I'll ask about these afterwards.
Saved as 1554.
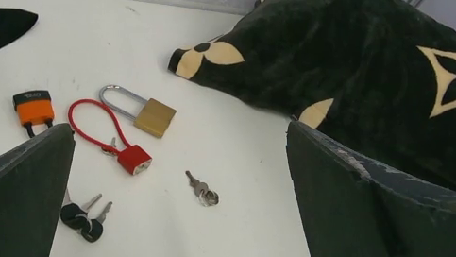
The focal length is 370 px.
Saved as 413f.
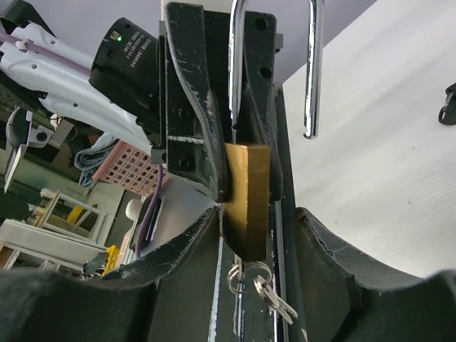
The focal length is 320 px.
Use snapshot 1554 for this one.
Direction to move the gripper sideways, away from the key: right.
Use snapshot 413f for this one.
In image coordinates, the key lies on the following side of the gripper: right.
